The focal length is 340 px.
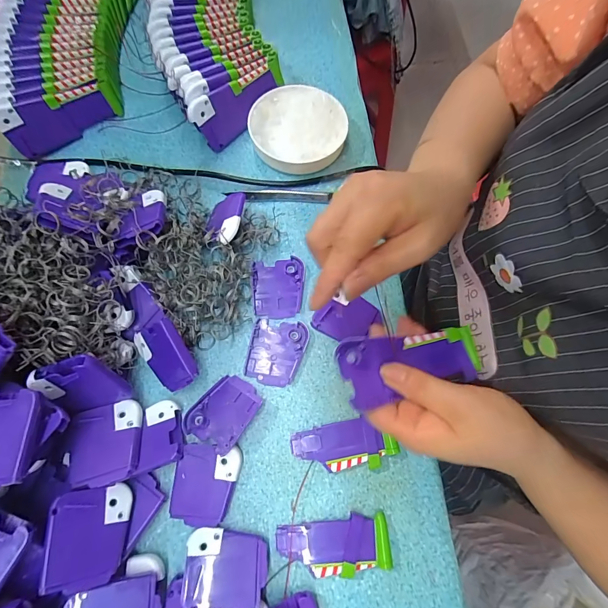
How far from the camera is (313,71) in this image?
16.72 inches

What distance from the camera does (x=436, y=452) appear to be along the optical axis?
0.747ft

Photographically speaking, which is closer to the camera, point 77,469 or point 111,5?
point 77,469

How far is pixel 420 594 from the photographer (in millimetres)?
266

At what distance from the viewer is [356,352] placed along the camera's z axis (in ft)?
0.853

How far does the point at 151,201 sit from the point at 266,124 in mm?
160

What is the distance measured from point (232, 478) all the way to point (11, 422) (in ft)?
0.522

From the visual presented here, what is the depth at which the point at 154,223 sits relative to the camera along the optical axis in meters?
0.296

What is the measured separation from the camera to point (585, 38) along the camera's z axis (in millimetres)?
228

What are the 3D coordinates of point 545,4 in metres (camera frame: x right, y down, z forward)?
(0.178, -0.220, 0.248)

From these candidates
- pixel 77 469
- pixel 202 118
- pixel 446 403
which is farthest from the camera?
pixel 202 118

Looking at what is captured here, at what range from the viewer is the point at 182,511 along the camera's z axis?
10.78 inches

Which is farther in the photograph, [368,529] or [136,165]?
[136,165]

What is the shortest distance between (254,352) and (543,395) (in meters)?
0.236

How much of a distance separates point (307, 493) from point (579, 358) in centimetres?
22.8

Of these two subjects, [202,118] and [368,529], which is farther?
[202,118]

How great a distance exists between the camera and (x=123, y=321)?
11.62 inches

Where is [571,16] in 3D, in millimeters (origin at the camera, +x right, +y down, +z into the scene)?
(188, -203, 238)

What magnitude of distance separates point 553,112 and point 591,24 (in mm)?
53

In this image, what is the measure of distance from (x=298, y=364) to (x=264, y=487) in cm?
10.8

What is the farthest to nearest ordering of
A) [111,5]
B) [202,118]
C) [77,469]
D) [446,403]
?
[111,5]
[202,118]
[77,469]
[446,403]

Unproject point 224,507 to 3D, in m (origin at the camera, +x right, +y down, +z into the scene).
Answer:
(-0.065, 0.166, 0.277)

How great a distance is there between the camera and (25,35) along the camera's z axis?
1.210 feet
